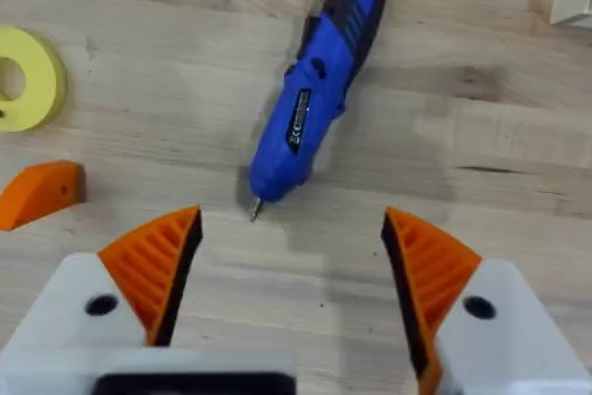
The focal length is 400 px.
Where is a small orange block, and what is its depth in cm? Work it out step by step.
Location: (34, 194)
Edge pixels: (23, 169), (42, 217)
Span in pixels = sqrt((42 - 23)^2 + (217 - 169)^2) = 52 px
Actual span ≈ 4.1 cm
Distance = focal length * actual span / span in pixels = 400 * 4.1 / 52 = 31.5 cm
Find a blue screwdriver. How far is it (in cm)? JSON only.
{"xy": [302, 104], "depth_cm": 31.2}
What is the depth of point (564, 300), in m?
0.38
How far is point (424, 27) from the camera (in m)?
0.34
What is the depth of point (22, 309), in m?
0.40
